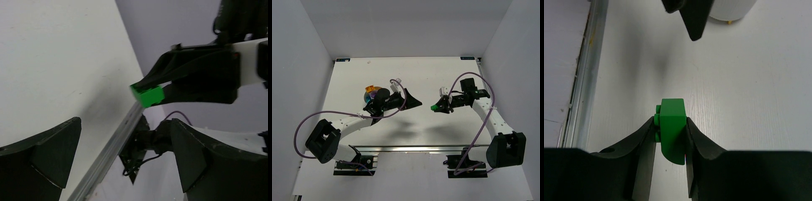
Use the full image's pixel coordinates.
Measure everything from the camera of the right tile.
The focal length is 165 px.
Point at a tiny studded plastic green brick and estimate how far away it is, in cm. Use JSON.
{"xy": [672, 129], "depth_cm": 12.2}
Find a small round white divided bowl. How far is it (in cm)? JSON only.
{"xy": [730, 9], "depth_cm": 34.3}
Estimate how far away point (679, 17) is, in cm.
38.9
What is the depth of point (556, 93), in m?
0.311
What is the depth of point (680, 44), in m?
0.369
